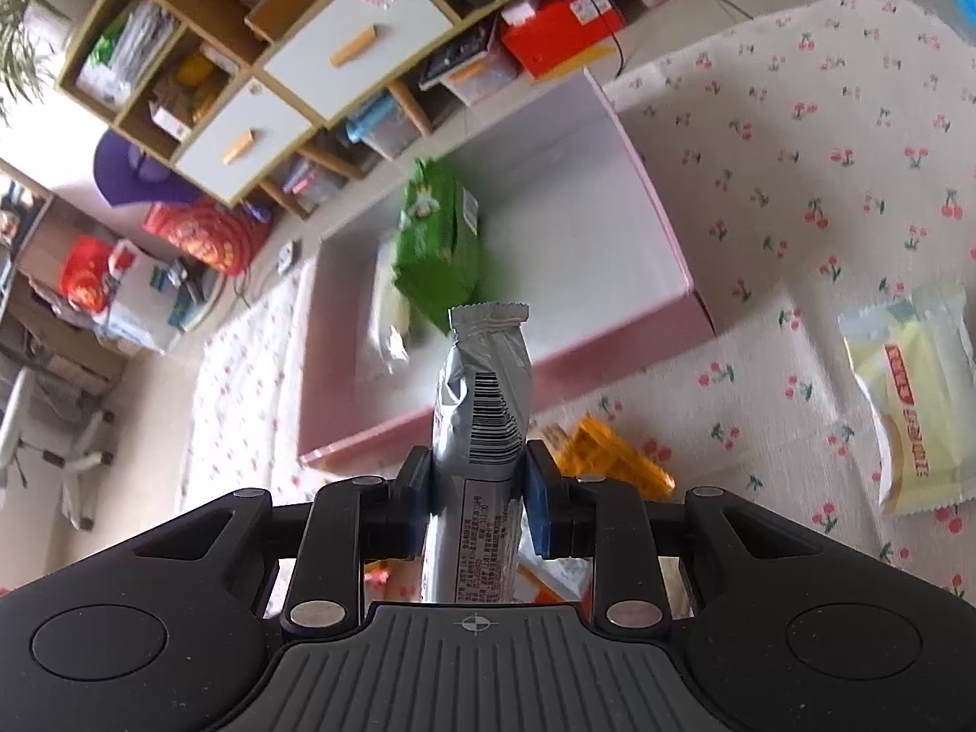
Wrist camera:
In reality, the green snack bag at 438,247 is 5.4 cm wide.
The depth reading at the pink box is 31.9 cm.
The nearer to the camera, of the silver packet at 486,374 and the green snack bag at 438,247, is the silver packet.
